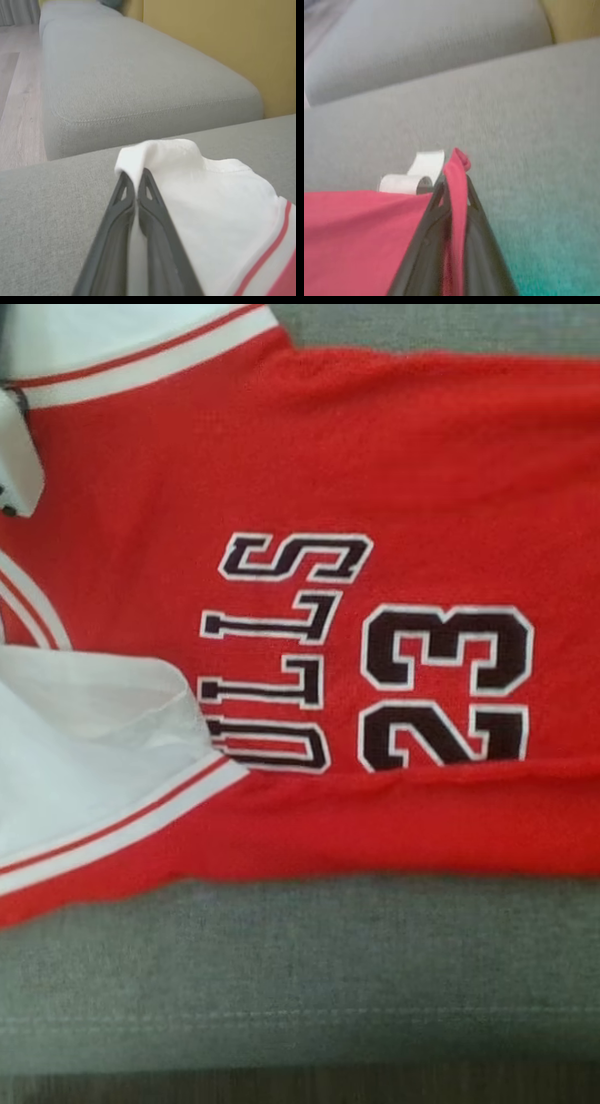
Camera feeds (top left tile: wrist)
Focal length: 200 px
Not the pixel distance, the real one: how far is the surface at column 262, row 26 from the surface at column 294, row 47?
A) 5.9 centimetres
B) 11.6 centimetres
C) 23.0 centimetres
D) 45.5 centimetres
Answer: B
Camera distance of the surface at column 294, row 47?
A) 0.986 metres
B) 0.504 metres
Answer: B
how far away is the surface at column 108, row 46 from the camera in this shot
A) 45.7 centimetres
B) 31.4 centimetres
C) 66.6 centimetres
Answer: C
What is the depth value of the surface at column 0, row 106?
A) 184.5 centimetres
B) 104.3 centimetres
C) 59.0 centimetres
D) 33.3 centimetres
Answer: B
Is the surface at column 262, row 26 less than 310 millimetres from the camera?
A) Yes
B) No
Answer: B
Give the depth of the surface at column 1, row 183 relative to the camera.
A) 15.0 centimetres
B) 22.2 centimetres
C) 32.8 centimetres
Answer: B
